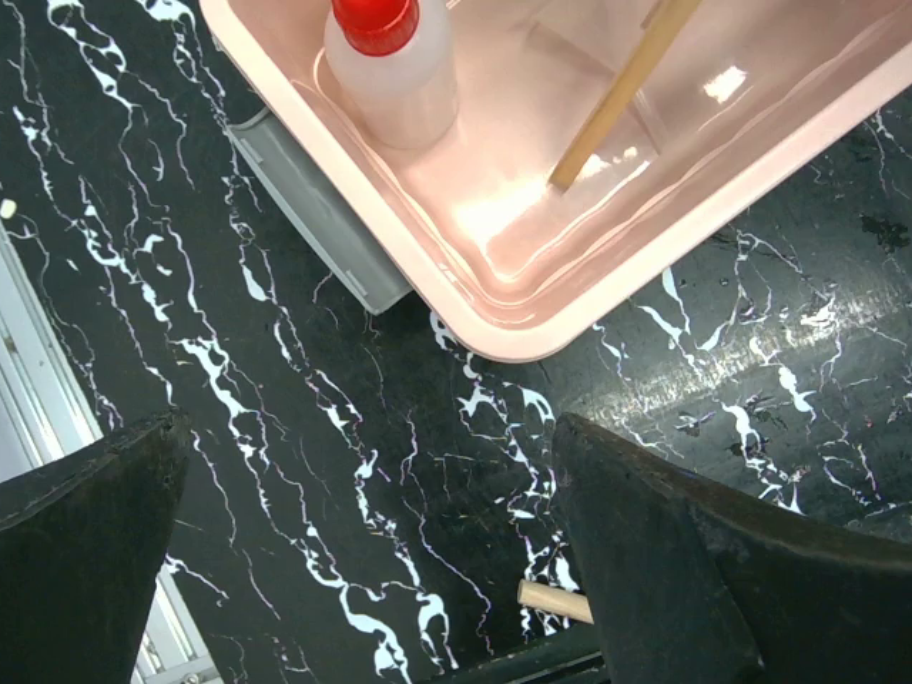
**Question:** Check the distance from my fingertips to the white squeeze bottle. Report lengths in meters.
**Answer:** 0.175 m

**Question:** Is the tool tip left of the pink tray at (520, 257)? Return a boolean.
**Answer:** true

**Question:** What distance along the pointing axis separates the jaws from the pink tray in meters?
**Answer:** 0.196 m

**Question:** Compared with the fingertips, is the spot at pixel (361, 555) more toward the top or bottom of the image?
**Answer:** bottom

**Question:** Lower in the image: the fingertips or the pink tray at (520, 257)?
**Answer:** the fingertips

